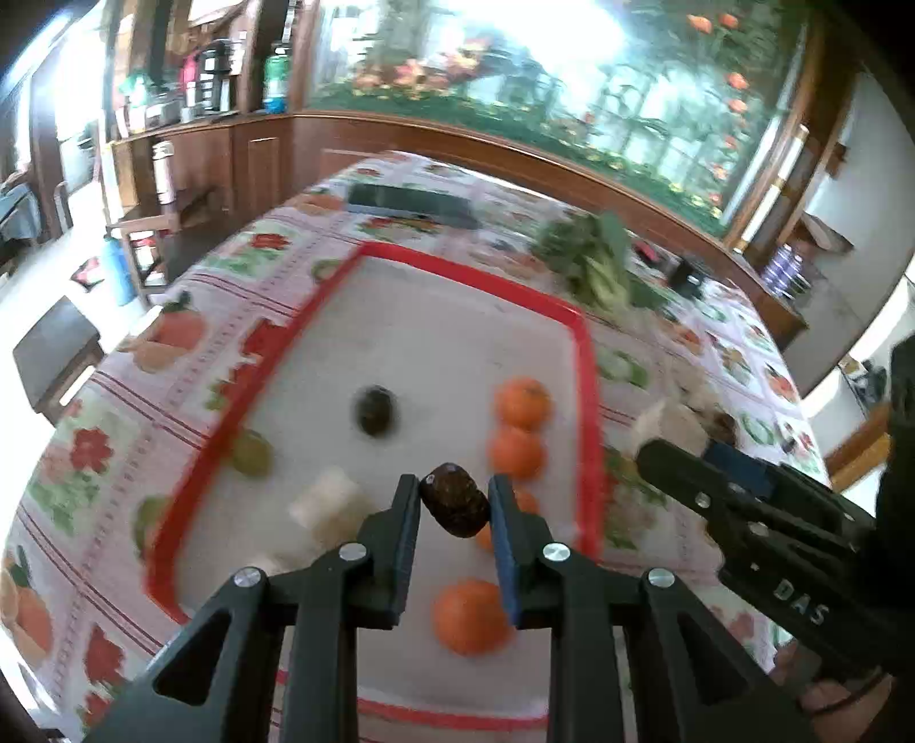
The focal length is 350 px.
- the red-rimmed tray or the green fruit seen at 252,453 farther away: the red-rimmed tray
- the small dark brown fruit seen at 455,507 width: 1.9 centimeters
